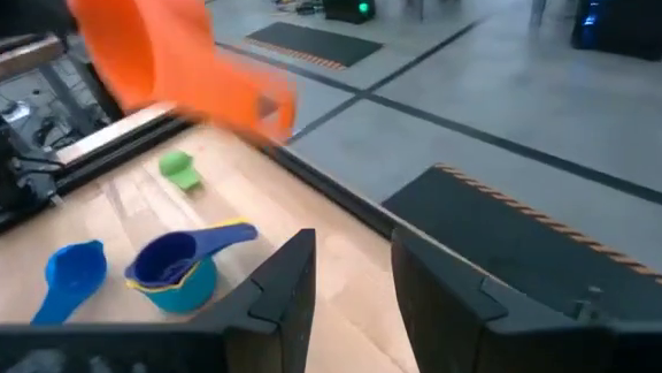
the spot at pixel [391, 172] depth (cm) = 185
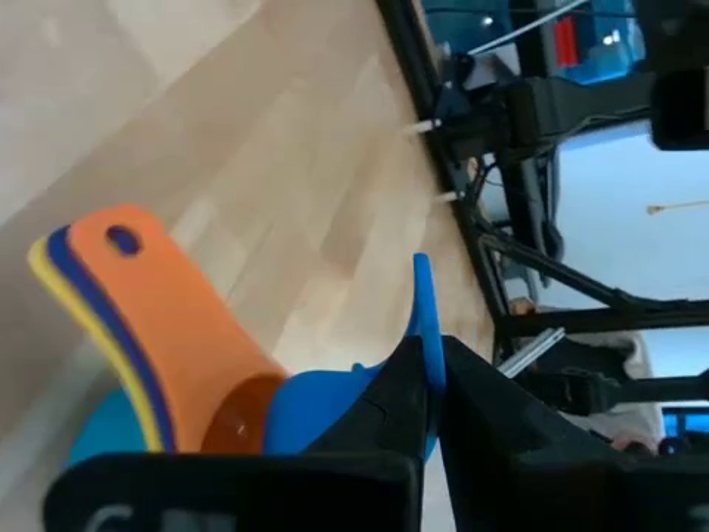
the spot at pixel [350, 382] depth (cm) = 11
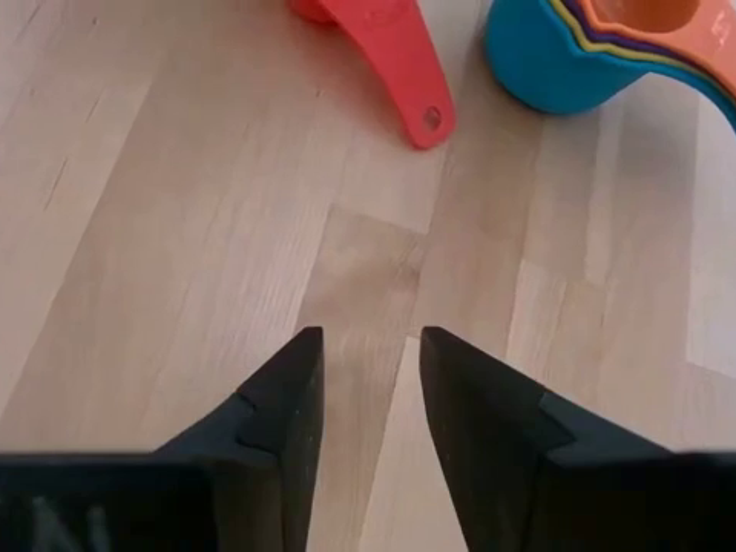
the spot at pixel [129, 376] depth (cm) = 18
